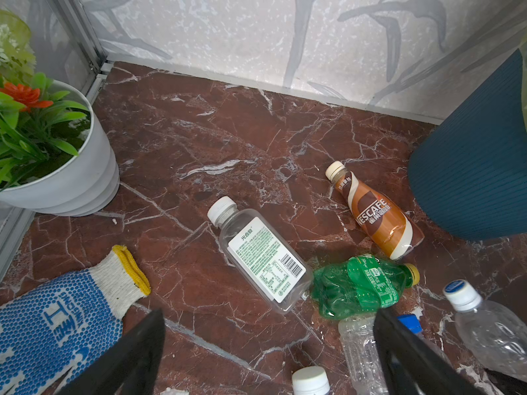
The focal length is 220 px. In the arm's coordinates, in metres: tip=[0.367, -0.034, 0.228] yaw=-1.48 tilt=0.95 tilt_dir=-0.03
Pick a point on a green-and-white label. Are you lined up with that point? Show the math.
Green-and-white label: at (262, 260)
Spot straight below the gripper: (238, 321)
Offset right in the image ≈ 0.024 m
Offset up in the image ≈ 0.064 m
Image right, in the arm's axes = (cos(yaw), sin(yaw)) = (cos(-1.48), sin(-1.48)) = (0.091, -0.996)
Image up, in the arm's axes = (-sin(yaw), cos(yaw)) = (0.996, 0.091)
Move = offset right × image right + offset up × image up = 0.024 × (0.091, -0.996) + 0.064 × (0.996, 0.091) = (0.066, -0.018) m
Target = tip + move = (0.367, -0.034) + (0.066, -0.018) = (0.433, -0.052) m
Length of the move = √(0.066² + (-0.018)²) = 0.068 m
Lined up (within 0.02 m)? 0.068 ≥ 0.02, so no
